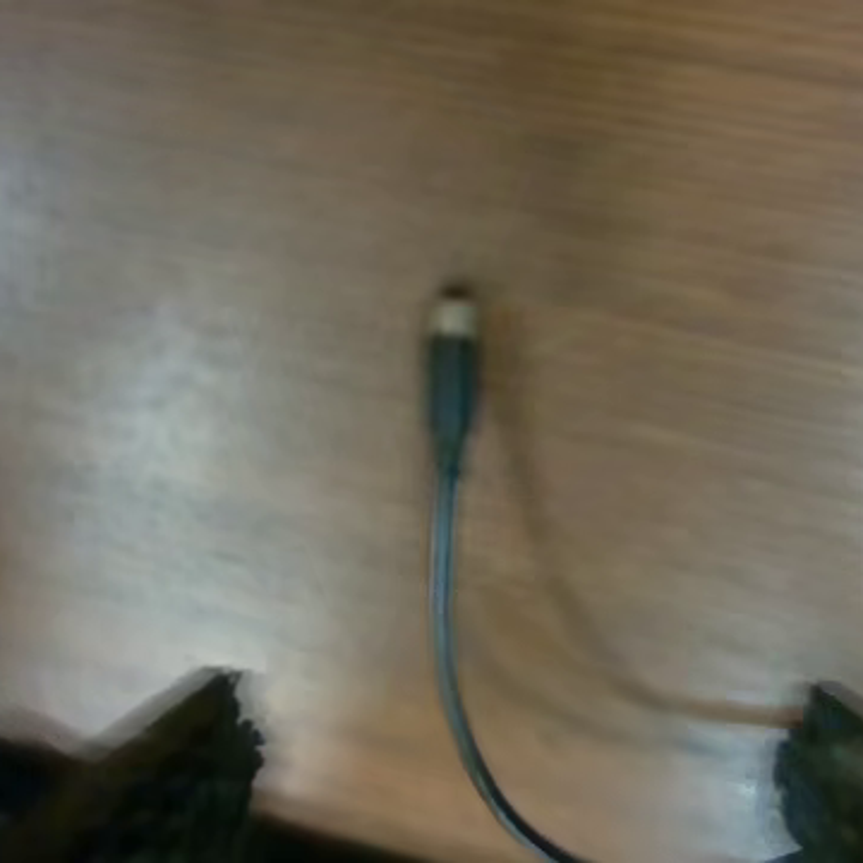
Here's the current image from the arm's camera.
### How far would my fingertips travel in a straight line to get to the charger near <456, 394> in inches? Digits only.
2.5

